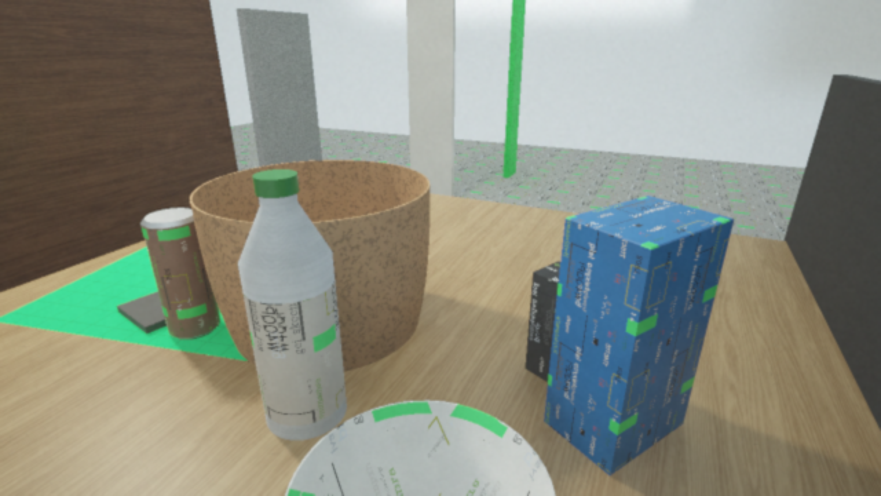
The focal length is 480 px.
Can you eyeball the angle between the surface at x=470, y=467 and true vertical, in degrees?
38
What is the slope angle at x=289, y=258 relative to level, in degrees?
63
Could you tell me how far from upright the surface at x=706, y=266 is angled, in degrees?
0
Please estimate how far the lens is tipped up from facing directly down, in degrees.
67
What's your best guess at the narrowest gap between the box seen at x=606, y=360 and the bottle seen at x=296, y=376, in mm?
169
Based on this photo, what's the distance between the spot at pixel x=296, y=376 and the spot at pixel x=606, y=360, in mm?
227
